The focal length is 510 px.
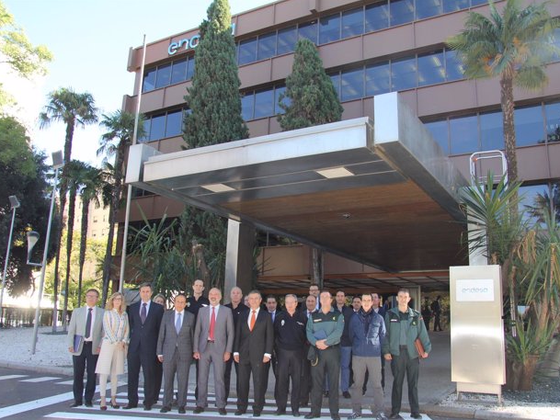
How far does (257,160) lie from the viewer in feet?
28.1

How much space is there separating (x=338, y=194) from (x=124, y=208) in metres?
20.2

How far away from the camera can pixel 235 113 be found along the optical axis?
2139 cm

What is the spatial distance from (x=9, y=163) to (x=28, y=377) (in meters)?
18.8

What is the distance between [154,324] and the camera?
783 cm

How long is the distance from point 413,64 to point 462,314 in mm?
16729

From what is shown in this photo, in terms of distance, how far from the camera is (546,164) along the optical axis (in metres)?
19.1

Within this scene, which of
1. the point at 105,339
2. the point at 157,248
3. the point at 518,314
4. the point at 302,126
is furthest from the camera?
the point at 302,126

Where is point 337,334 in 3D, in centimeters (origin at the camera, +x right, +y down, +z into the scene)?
(80, 176, 712)

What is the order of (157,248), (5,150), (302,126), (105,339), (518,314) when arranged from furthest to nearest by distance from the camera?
(5,150), (302,126), (157,248), (518,314), (105,339)

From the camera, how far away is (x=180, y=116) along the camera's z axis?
92.6ft

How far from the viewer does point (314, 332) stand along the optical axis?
723 centimetres

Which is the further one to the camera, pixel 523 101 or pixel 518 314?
pixel 523 101

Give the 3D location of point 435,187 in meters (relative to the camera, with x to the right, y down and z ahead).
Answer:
(2.98, -0.42, 9.63)

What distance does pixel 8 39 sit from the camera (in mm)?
25157

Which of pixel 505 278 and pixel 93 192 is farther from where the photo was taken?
pixel 93 192

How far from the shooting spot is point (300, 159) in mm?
8284

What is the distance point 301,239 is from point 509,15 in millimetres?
8878

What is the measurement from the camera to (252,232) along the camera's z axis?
1335 centimetres

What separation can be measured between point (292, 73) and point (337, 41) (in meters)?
5.25

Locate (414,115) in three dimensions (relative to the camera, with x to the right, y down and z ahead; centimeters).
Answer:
(218, -154, 819)

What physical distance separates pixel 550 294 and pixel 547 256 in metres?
0.68

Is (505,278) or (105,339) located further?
(505,278)
